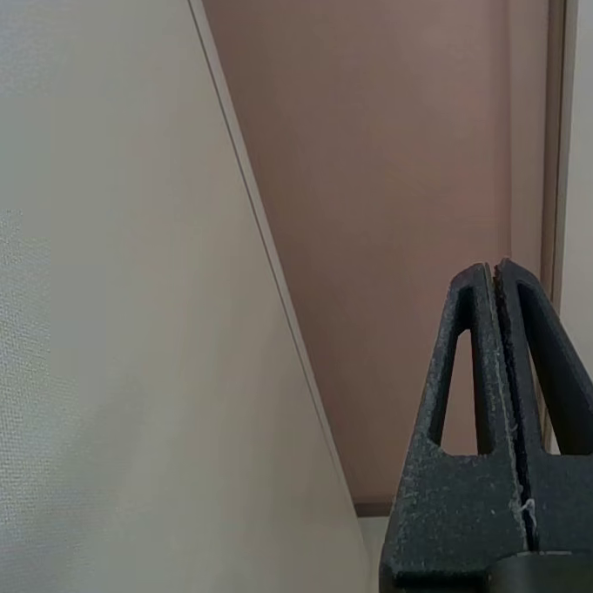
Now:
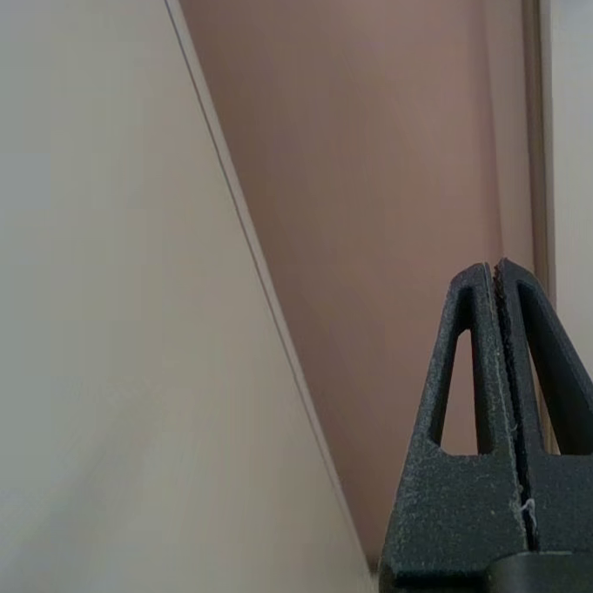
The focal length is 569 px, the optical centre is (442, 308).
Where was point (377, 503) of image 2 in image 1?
[365, 453]
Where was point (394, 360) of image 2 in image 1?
[388, 307]
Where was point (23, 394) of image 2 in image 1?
out of view
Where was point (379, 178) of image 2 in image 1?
[378, 109]
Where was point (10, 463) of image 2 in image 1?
out of view
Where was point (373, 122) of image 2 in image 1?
[373, 46]
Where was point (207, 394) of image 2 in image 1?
[186, 327]
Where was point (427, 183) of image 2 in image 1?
[429, 117]
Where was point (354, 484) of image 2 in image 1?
[342, 433]
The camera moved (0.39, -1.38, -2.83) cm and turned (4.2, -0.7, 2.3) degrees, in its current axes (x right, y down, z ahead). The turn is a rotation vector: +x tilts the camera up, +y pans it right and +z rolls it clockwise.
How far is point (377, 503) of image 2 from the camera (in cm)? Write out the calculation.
Match in image 1: (365, 453)
Lens distortion: small
With the camera's turn undone = (365, 453) rotated by (-4.2, 0.7, -2.3) degrees = (377, 501)
Parallax in y = 501 - 503 = -2 px, too small to triangulate
Depth: about 86.4 cm
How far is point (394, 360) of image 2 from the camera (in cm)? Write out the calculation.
Match in image 1: (388, 307)
Lens distortion: small
With the camera's turn undone = (388, 307) rotated by (-4.2, 0.7, -2.3) degrees = (396, 351)
Parallax in y = 351 - 360 = -9 px, too small to triangulate
Depth: about 72.1 cm
